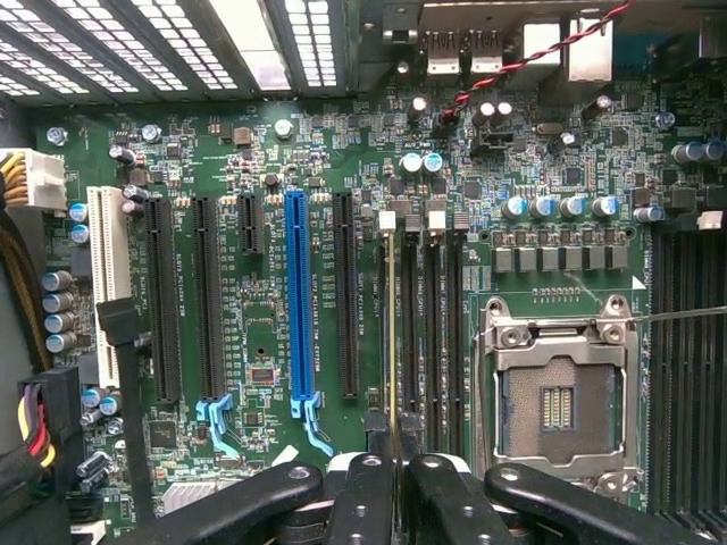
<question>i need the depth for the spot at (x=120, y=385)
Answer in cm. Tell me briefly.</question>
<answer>Estimated at 18.8 cm.</answer>
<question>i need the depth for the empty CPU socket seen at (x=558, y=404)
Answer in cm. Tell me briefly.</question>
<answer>Estimated at 20.3 cm.</answer>
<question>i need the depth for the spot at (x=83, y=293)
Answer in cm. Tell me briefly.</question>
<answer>Estimated at 20.0 cm.</answer>
